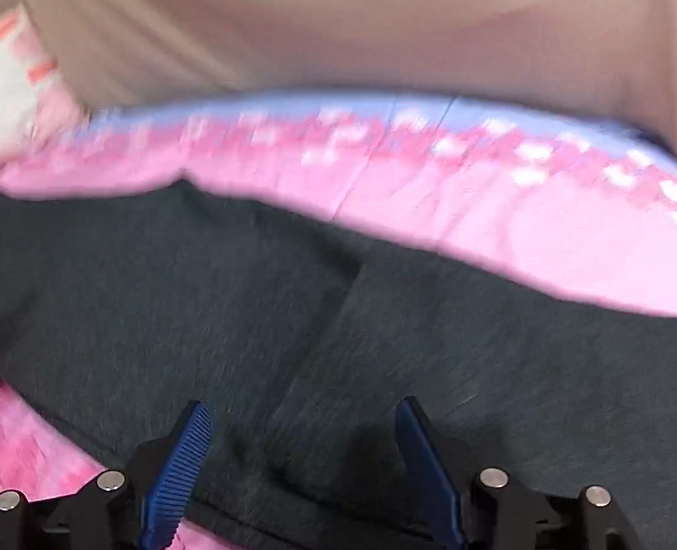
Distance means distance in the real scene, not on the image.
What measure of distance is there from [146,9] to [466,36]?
43.1 cm

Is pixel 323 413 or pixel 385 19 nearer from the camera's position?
pixel 323 413

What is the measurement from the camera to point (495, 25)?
1.027 ft

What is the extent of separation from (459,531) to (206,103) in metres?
0.635

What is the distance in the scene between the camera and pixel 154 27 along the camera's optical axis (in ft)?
1.395

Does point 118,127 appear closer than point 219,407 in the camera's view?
No

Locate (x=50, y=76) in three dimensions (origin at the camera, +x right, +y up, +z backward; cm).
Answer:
(-57.9, 44.0, -53.6)

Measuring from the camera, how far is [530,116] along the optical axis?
16.14 inches

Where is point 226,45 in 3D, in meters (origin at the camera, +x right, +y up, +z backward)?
(-0.142, 0.319, -0.433)

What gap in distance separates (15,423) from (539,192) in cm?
43.6

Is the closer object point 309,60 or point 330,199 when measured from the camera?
point 330,199

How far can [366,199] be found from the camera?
1.006 ft

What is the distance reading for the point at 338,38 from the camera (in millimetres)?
384

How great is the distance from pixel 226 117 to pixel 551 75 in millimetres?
444

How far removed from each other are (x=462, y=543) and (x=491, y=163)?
13.66 inches

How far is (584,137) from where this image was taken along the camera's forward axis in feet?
1.250

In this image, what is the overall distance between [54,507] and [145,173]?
427 mm

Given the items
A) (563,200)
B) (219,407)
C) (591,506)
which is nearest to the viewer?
(591,506)

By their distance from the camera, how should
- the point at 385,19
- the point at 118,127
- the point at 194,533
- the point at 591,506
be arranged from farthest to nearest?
the point at 118,127 → the point at 385,19 → the point at 194,533 → the point at 591,506

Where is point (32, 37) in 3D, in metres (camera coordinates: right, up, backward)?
(-0.603, 0.522, -0.467)

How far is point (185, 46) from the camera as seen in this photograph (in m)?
0.447

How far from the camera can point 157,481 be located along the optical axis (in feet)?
0.220

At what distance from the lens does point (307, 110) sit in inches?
18.98
